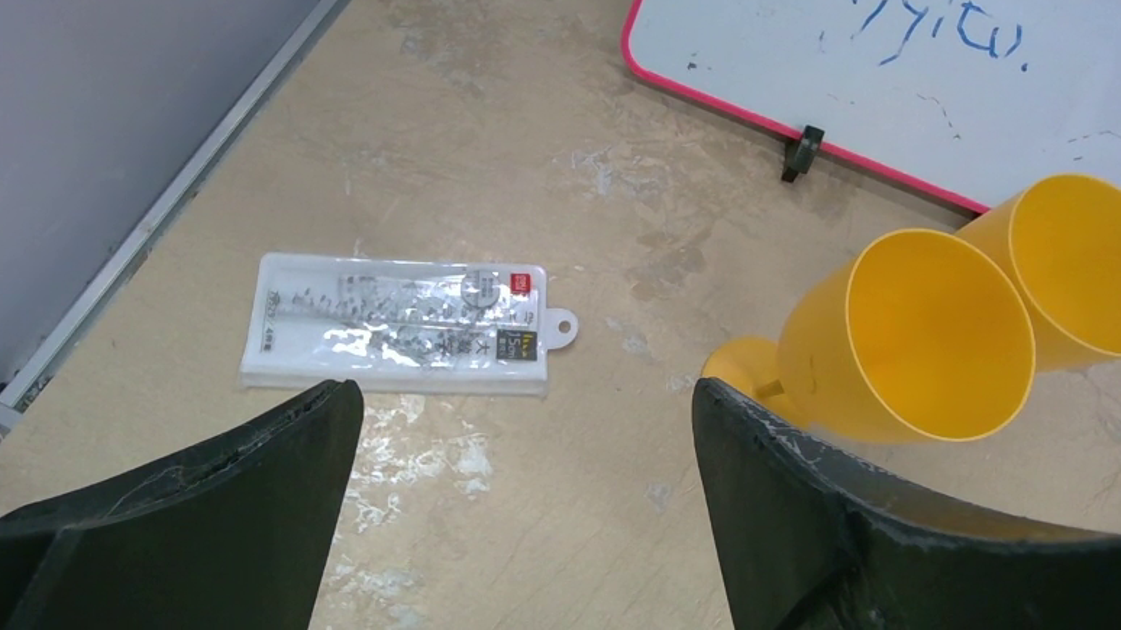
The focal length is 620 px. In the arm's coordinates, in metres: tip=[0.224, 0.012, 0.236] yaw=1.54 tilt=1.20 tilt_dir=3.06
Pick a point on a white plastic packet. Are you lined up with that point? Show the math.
White plastic packet: pixel (404, 326)
Going straight down, the gripper lands at: (489, 469)
Offset right in the image ≈ -0.055 m
Offset up in the image ≈ 0.081 m
Image right, in the arm's axes = (cos(yaw), sin(yaw)) = (cos(1.54), sin(1.54)) = (0.031, 1.000)
Image up, in the arm's axes = (-sin(yaw), cos(yaw)) = (-1.000, 0.031)
Move = offset right · image right + offset up · image up = -0.055 · (0.031, 1.000) + 0.081 · (-1.000, 0.031) = (-0.083, -0.052) m
Goal = tip + move = (0.224, 0.012) + (-0.083, -0.052) = (0.141, -0.040) m
Length of the move = √((-0.083)² + (-0.052)²) = 0.098 m
Lined up (within 0.02 m)? 0.098 ≥ 0.02, so no
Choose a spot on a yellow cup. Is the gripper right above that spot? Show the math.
Yellow cup: pixel (1069, 238)
Going straight down, the gripper lands at: (489, 469)
Offset right in the image ≈ 0.269 m
Offset up in the image ≈ 0.100 m
Image right, in the arm's axes = (cos(yaw), sin(yaw)) = (cos(1.54), sin(1.54)) = (0.031, 1.000)
Image up, in the arm's axes = (-sin(yaw), cos(yaw)) = (-1.000, 0.031)
Move = offset right · image right + offset up · image up = 0.269 · (0.031, 1.000) + 0.100 · (-1.000, 0.031) = (-0.092, 0.272) m
Goal = tip + move = (0.224, 0.012) + (-0.092, 0.272) = (0.132, 0.284) m
Length of the move = √((-0.092)² + 0.272²) = 0.287 m
Lined up (within 0.02 m)? 0.287 ≥ 0.02, so no
